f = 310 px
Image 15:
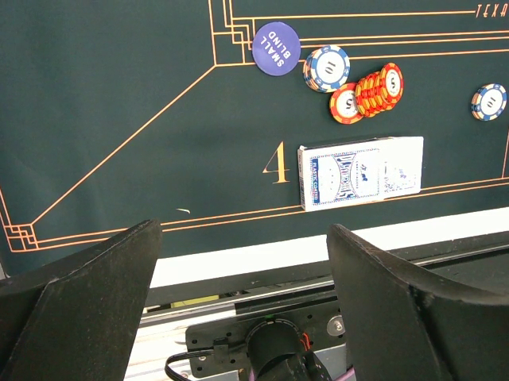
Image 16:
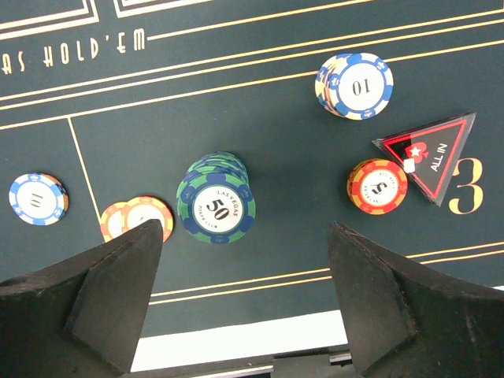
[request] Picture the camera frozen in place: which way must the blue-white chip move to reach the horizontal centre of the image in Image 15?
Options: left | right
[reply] left
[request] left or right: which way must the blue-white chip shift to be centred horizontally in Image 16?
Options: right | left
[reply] right
